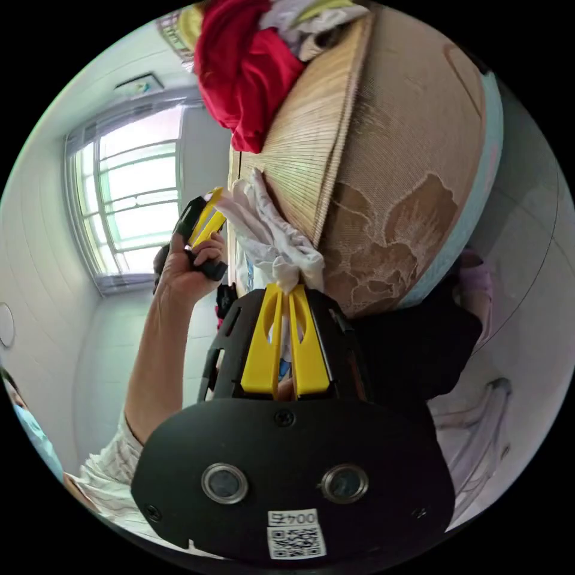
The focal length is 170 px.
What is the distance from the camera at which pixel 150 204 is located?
86.78 inches

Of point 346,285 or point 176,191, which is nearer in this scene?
point 346,285

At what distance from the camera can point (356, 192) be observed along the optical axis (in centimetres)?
15.1

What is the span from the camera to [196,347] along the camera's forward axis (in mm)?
2582

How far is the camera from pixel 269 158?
345 mm

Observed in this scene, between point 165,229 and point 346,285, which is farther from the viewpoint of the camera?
point 165,229

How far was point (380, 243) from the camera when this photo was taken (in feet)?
0.609

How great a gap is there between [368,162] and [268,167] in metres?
0.330

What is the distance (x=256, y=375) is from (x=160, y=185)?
360.3 centimetres

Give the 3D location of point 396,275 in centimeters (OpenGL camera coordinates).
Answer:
(16.6, 2.6, -21.9)

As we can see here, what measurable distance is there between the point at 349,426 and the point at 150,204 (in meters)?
3.698

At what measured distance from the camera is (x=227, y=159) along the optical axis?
2131 millimetres

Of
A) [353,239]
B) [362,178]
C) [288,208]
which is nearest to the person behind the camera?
[362,178]

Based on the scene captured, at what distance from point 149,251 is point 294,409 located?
13.207 feet

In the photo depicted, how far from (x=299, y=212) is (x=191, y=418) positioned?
25.4 cm

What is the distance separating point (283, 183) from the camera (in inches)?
10.93

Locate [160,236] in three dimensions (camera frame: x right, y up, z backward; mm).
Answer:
(-2588, 1151, -2772)

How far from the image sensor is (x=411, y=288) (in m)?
0.248

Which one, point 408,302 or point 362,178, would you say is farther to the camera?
point 408,302

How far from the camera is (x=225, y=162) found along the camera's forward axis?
2152mm

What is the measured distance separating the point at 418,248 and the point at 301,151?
22.3cm

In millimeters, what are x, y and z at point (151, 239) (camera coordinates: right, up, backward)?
(-2785, 1089, -2688)

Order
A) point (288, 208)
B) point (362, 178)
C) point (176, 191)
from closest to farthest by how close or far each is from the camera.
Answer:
point (362, 178) → point (288, 208) → point (176, 191)
